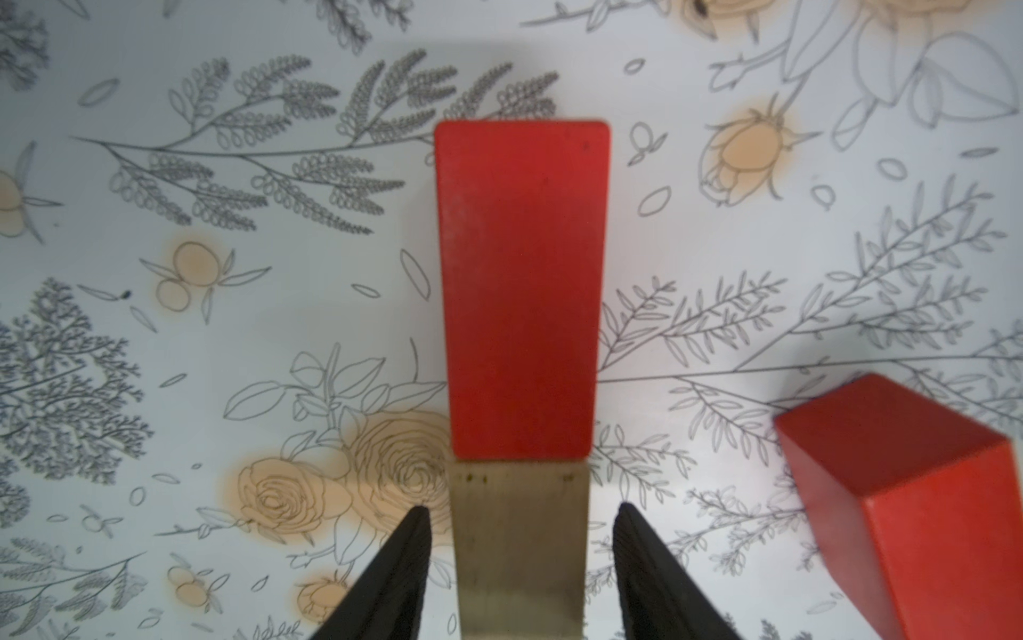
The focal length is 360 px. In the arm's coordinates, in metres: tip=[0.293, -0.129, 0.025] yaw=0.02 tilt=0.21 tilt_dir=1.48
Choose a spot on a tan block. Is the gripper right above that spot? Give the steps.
Tan block: at (520, 548)
Going straight down, the gripper lands at: (517, 521)
Offset right in the picture ≈ 0.000 m
Offset up in the picture ≈ 0.009 m (as if seen from straight overhead; perspective puts the point's pixel below the landing spot)
Picture right, in the arm's axes = (cos(yaw), sin(yaw)) = (cos(0.02), sin(0.02)) = (1.000, 0.020)
Picture up, in the arm's axes = (-sin(yaw), cos(yaw)) = (-0.020, 1.000)
Move = offset right · picture right + offset up · picture up = 0.000 · (1.000, 0.020) + 0.009 · (-0.020, 1.000) = (0.000, 0.009) m
New position = tip + move = (0.293, -0.129) + (0.000, 0.009) = (0.293, -0.120) m
Distance to move = √(0.000² + 0.009²) = 0.009 m
Lined up (within 0.02 m)? 0.009 < 0.02, so yes
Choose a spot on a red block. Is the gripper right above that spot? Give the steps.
Red block: at (523, 289)
Going straight down, the gripper lands at: (517, 521)
Offset right in the picture ≈ 0.000 m
Offset up in the picture ≈ 0.062 m
Picture right, in the arm's axes = (cos(yaw), sin(yaw)) = (cos(0.02), sin(0.02)) = (1.000, 0.020)
Picture up, in the arm's axes = (-sin(yaw), cos(yaw)) = (-0.020, 1.000)
Move = offset right · picture right + offset up · picture up = 0.000 · (1.000, 0.020) + 0.062 · (-0.020, 1.000) = (-0.001, 0.062) m
New position = tip + move = (0.293, -0.129) + (-0.001, 0.062) = (0.292, -0.067) m
Distance to move = √((-0.001)² + 0.062²) = 0.062 m
Lined up (within 0.02 m)? 0.062 ≥ 0.02, so no
